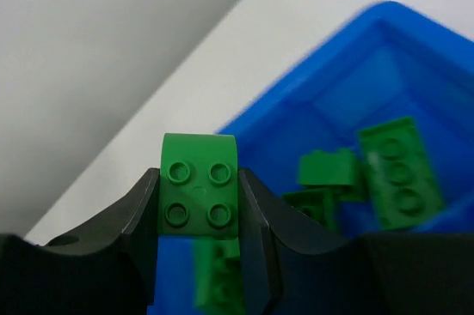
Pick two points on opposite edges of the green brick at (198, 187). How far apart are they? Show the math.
Real size ≈ 4.3 cm
Endpoints: (197, 235), (201, 135)
Apparent size = √((201 - 197)² + (235 - 135)²) = 100 px
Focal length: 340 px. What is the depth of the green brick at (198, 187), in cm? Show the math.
Distance = focal length · real size / apparent size = 340 · 4.3 / 100 = 14.6 cm
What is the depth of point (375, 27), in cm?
16.3
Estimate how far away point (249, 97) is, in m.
0.311
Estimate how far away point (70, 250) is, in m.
0.062
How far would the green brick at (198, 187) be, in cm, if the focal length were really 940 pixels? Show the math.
Distance = focal length · real size / apparent size = 940 · 4.3 / 100 = 40.4 cm
